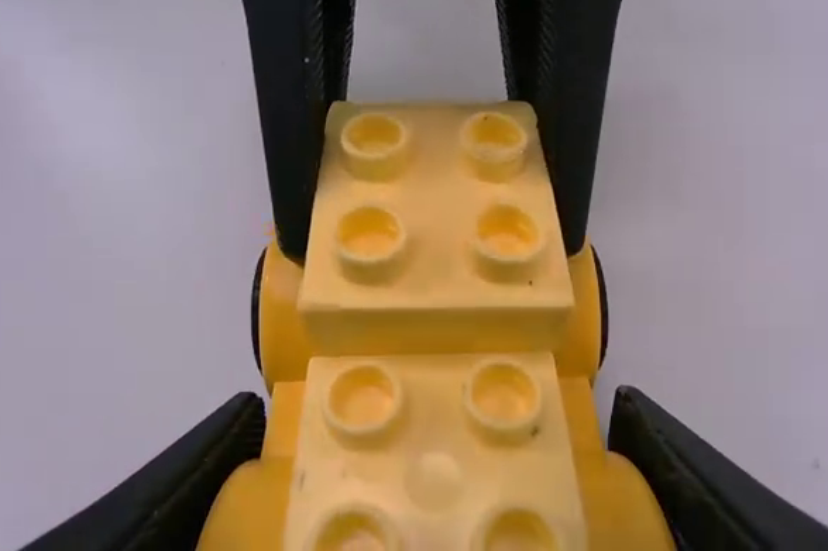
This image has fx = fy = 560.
What's the straight-line gap from fingertip to the block at (428, 453), in centimetres? 3.4
